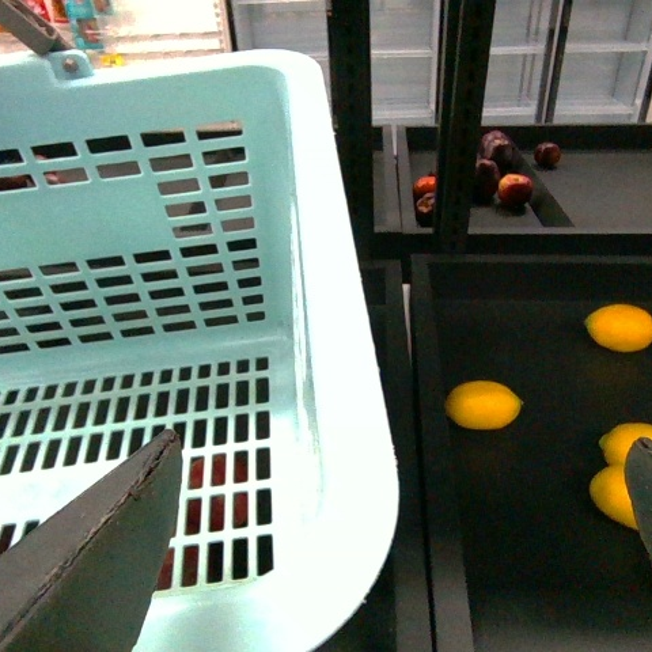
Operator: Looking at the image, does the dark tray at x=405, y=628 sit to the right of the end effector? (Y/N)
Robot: Y
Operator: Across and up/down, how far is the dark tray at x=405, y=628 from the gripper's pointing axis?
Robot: right by 2.5 cm and down by 31.5 cm
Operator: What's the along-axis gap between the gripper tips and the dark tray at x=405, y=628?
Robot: 15.6 cm
